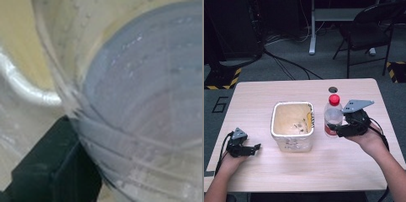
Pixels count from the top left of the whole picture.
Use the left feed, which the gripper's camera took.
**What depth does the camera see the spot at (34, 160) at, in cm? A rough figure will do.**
8

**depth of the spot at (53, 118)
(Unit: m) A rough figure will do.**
0.18

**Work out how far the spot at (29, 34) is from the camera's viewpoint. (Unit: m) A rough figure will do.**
0.31

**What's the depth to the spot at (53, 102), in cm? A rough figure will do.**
18

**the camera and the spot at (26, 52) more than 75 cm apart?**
No.

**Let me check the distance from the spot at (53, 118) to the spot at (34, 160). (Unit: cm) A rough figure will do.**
11

